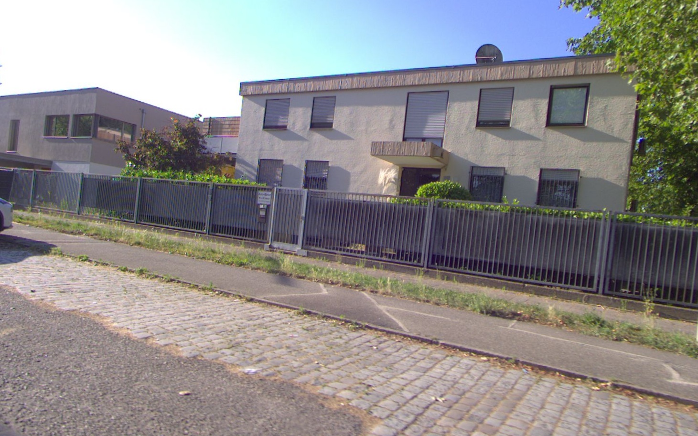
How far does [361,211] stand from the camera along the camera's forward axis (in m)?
14.1

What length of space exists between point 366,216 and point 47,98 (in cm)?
2929

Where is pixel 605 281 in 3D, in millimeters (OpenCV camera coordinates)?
(5977, 1423, 11099)

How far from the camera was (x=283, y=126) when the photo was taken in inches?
870

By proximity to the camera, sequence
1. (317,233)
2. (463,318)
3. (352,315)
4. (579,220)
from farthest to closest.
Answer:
(317,233), (579,220), (463,318), (352,315)

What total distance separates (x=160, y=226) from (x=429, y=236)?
1104 centimetres

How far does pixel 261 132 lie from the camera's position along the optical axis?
22589mm

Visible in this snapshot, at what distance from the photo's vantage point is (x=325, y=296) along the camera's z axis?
8.03 metres

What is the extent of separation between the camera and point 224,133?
26674 millimetres

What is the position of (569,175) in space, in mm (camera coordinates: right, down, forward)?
(7307, -1360, 15855)

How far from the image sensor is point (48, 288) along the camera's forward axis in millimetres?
6577

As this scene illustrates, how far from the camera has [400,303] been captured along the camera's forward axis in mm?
8246

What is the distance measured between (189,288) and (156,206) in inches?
467

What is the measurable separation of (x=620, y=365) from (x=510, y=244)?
641 cm

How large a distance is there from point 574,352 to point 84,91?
3266 centimetres

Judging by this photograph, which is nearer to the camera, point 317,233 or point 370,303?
point 370,303

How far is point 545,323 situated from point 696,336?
7.90 ft

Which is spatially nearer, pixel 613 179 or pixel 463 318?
pixel 463 318

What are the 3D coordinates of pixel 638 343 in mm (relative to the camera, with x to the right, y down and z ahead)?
(4270, 1778, 6996)

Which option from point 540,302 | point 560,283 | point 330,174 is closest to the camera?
point 540,302

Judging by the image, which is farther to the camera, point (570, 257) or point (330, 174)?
point (330, 174)

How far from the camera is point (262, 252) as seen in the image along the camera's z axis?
1283cm

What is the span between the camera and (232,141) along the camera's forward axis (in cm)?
2621
